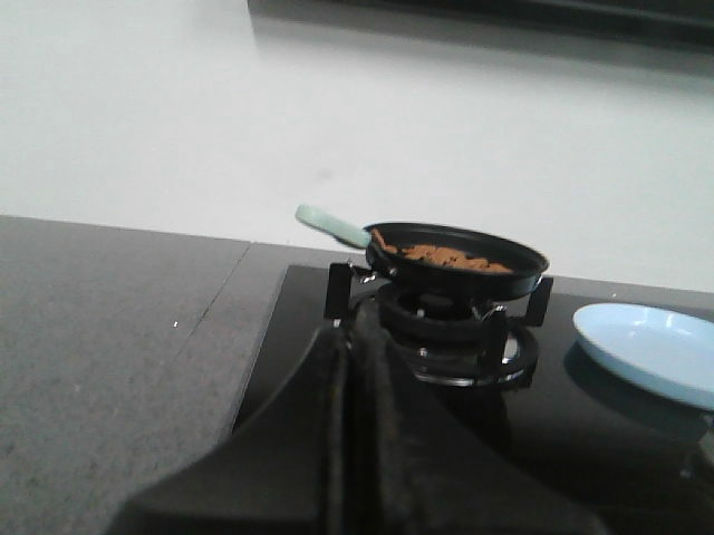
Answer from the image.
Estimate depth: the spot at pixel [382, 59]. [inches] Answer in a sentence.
The depth is 27.4 inches.
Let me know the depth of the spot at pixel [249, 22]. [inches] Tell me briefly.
Maybe 26.7 inches.
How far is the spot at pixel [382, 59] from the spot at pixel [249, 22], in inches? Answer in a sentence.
It's about 6.7 inches.
